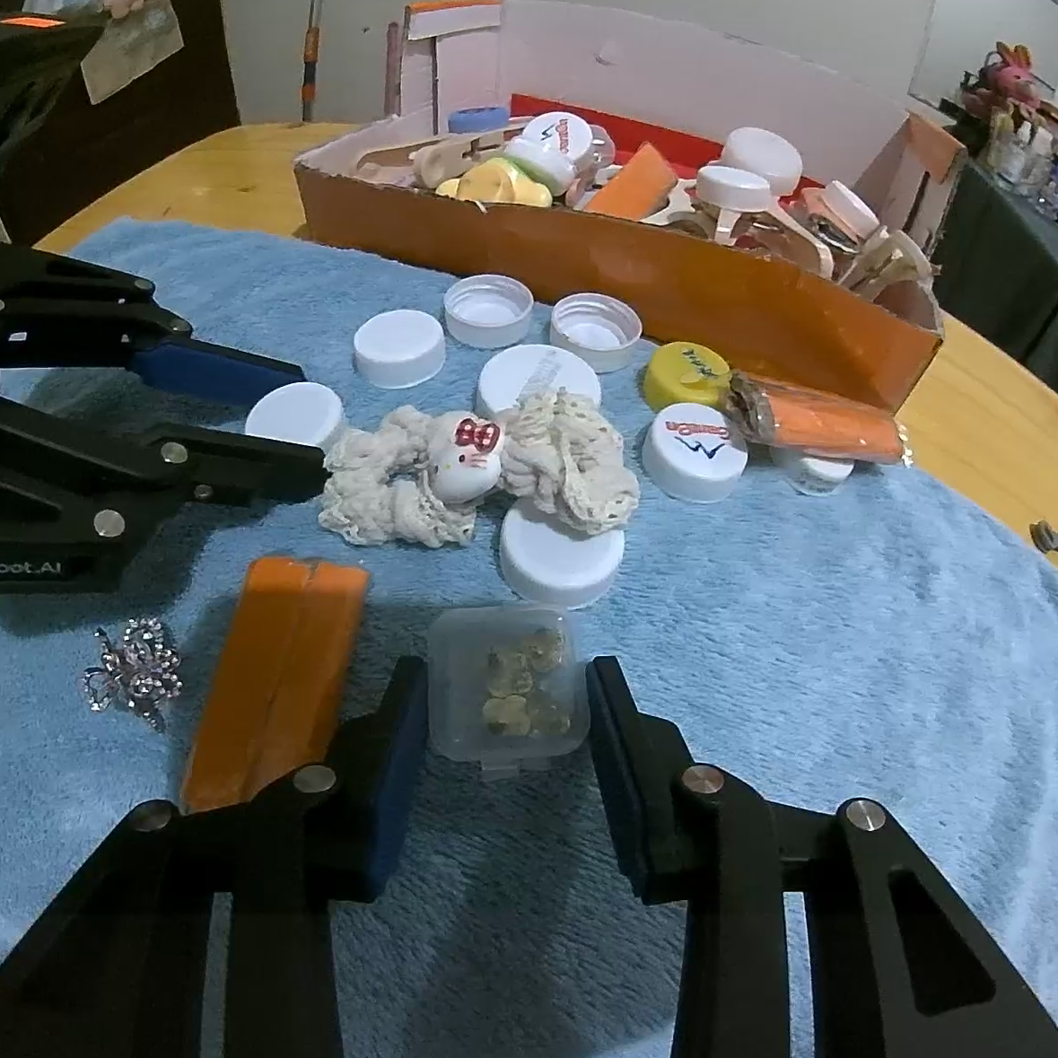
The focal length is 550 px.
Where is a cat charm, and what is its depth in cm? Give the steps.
Position in the image: (477, 470)
Opposite edges: (465, 412), (465, 504)
Apparent size = 504 - 412 = 92 px
True size ≈ 2.2 cm
Distance from the camera = focal length × true size / apparent size = 550 × 2.2 / 92 = 13.2 cm
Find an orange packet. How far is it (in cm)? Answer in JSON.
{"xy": [277, 677], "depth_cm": 11.1}
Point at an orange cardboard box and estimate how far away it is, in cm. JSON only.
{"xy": [687, 274], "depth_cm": 16.4}
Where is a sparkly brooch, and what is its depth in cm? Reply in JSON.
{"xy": [135, 674], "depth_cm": 10.7}
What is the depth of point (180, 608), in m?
0.13
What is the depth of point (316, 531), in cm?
14.7
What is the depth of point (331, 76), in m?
1.02
